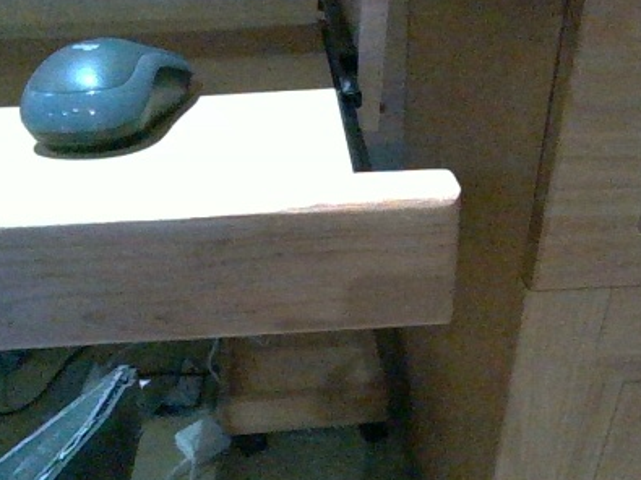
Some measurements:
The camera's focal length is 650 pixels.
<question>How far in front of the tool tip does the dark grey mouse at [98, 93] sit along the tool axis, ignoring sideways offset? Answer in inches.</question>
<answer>7.2 in along the approach axis.</answer>
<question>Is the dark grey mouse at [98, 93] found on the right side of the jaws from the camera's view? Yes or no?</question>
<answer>no</answer>
